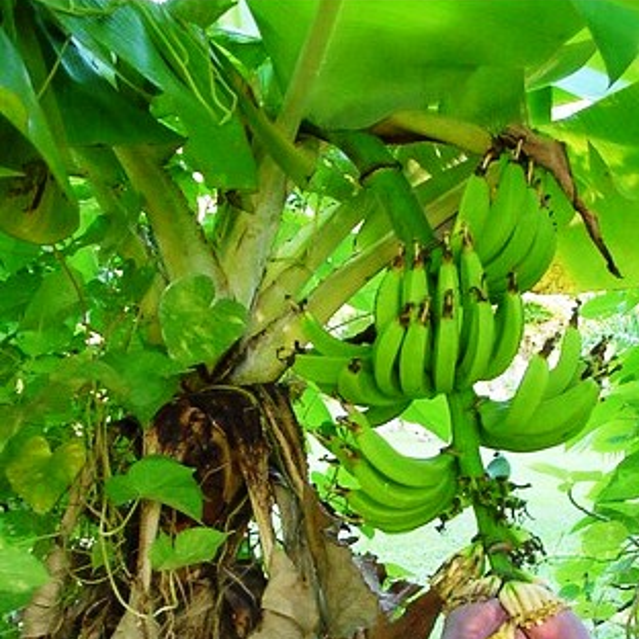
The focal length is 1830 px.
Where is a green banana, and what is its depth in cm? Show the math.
Position in the image: (470, 283)
Endpoints: (461, 351), (467, 228)
Span in the image = √((467 − 461)² + (351 − 228)²) = 123 px
Physical span ≈ 13.9 cm
Distance from the camera = focal length × physical span / span in the image = 1830 × 13.9 / 123 = 206.8 cm
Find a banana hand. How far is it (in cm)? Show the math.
Position in the image: (541, 422)
Endpoints: (480, 437), (597, 402)
Span in the image = √((597 − 480)² + (437 − 402)²) = 122 px
Physical span ≈ 14.4 cm
Distance from the camera = focal length × physical span / span in the image = 1830 × 14.4 / 122 = 216.0 cm
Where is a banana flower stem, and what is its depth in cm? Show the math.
Position in the image: (476, 486)
Endpoints: (453, 394), (506, 576)
Span in the image = √((506 − 453)² + (576 − 394)²) = 190 px
Physical span ≈ 21.8 cm
Distance from the camera = focal length × physical span / span in the image = 1830 × 21.8 / 190 = 210.0 cm
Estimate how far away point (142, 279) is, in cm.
226.9
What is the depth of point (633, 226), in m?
2.528
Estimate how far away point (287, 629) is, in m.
2.225
